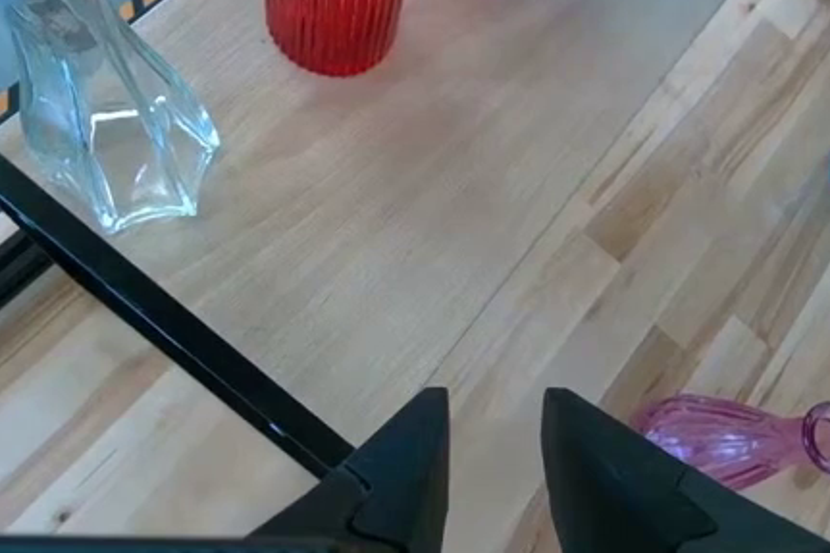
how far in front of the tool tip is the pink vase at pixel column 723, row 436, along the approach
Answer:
Still 21.2cm.
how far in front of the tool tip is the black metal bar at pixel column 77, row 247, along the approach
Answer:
Still 11.0cm.
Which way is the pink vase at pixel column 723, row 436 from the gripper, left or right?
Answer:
It's right for the pink vase at pixel column 723, row 436.
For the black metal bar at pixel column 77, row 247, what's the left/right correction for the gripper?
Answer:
Around 13.7cm left.
